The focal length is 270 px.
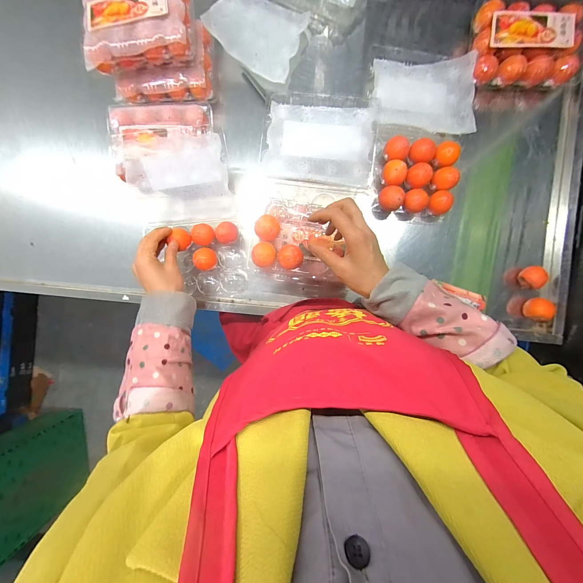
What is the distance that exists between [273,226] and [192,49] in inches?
13.62

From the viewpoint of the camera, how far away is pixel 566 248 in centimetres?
52.9

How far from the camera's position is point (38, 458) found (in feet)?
3.672

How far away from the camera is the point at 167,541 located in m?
0.147

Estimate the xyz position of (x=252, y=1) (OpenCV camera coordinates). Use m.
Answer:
(-0.078, -0.580, 0.549)

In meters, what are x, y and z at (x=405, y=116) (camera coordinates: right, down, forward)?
(0.220, -0.338, 0.528)

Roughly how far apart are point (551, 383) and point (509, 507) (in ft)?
0.705

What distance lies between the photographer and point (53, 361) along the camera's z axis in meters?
1.429

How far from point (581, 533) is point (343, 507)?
10.6 centimetres

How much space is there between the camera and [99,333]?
1.356m

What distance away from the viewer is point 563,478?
14.5cm

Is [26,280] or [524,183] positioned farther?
[524,183]

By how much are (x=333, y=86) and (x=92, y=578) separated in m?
0.725

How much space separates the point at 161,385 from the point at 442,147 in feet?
2.018

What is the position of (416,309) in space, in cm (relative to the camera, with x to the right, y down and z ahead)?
(15.6, 2.2, 34.4)

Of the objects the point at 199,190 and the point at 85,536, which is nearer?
the point at 85,536

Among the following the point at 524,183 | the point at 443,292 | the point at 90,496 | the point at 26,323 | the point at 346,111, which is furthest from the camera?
the point at 26,323

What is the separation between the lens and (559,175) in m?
0.539

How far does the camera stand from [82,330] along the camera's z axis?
1371 mm

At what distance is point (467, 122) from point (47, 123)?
0.848m

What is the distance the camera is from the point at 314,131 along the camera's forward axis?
0.488 meters

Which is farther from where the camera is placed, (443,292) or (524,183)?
(524,183)

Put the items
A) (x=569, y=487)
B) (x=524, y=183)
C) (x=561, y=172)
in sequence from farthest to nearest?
(x=524, y=183) → (x=561, y=172) → (x=569, y=487)
